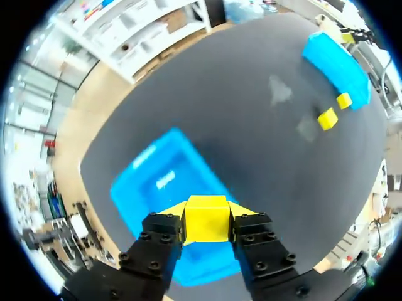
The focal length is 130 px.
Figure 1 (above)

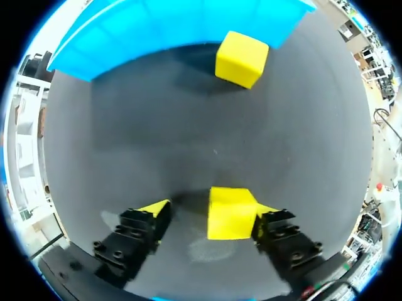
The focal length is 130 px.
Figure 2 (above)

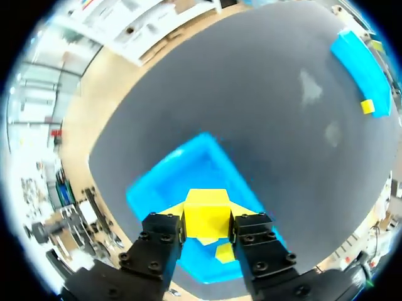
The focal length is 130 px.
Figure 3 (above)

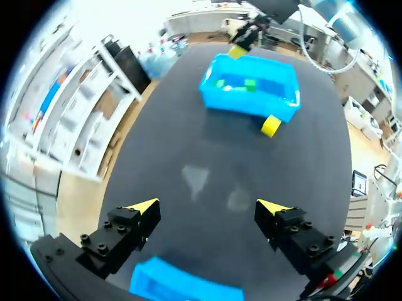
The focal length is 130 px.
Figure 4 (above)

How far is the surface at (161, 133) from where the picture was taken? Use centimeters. 33.0
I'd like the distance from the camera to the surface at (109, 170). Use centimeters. 117.9
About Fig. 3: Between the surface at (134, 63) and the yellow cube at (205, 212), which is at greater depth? surface at (134, 63)
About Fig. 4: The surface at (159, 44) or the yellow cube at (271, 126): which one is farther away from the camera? surface at (159, 44)
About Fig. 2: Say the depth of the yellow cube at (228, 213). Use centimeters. 7.4
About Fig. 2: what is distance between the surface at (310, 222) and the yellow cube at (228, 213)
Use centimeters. 12.6
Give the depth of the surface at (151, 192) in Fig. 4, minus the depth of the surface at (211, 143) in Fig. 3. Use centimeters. 13.3
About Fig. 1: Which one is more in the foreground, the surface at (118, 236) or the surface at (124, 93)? surface at (118, 236)
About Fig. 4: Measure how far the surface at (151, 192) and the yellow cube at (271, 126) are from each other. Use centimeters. 30.4
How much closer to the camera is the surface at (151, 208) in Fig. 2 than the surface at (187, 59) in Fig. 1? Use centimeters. 17.6
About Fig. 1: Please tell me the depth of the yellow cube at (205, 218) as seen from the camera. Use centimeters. 9.2
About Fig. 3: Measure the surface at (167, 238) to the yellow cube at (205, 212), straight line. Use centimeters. 3.6
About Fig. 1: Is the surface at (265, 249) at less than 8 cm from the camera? yes
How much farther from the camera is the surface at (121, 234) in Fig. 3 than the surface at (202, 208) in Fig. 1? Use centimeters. 123.2
